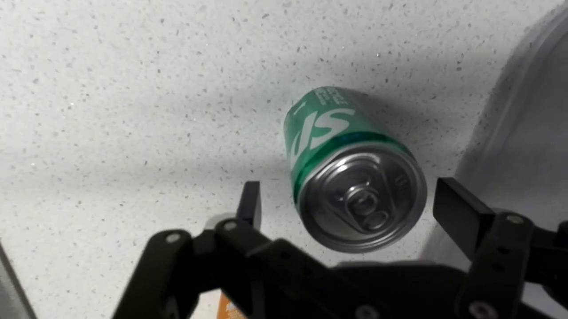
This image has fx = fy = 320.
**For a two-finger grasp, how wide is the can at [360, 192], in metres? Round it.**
Approximately 0.05 metres.

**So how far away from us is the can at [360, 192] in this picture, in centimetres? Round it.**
Approximately 13 centimetres.

